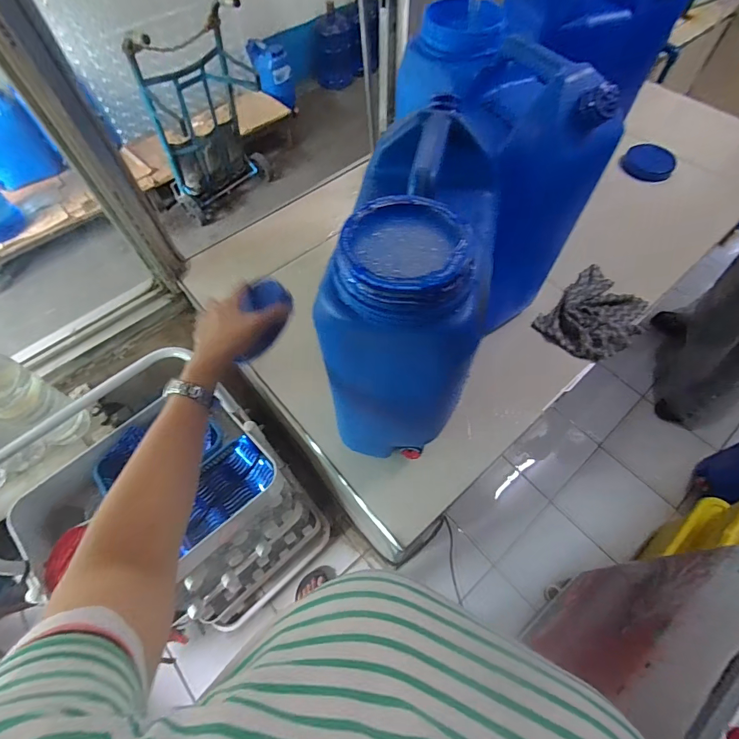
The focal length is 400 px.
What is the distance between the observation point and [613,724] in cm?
22.1

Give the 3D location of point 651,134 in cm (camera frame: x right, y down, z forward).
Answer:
(89.0, -73.9, 124.7)

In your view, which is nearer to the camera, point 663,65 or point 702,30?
point 663,65

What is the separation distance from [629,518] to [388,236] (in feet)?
5.477

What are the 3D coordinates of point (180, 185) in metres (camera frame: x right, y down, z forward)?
(-1.116, -1.086, 2.335)

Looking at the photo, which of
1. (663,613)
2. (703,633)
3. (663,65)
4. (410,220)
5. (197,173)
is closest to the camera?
(410,220)

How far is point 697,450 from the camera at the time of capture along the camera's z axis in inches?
62.85

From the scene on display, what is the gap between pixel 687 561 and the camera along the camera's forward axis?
31.80 inches

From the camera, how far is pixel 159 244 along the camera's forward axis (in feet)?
2.679

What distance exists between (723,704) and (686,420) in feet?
5.442

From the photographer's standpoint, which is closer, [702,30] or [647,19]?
[647,19]

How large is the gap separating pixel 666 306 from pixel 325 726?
2255 millimetres

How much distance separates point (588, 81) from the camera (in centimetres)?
45.6

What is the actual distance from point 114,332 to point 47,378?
16.1cm

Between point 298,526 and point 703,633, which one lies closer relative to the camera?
point 703,633

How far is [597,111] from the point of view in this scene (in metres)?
0.445

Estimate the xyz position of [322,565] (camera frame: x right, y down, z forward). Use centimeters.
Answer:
(-16.1, 67.1, 135.2)

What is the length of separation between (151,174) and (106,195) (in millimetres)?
2125

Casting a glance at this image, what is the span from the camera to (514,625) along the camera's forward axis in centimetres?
128.4

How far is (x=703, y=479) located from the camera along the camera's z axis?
1.526 meters

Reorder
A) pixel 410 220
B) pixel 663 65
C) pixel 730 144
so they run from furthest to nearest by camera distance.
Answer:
pixel 663 65 > pixel 730 144 > pixel 410 220

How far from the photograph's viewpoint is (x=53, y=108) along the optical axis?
0.566m

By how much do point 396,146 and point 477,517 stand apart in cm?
135.6
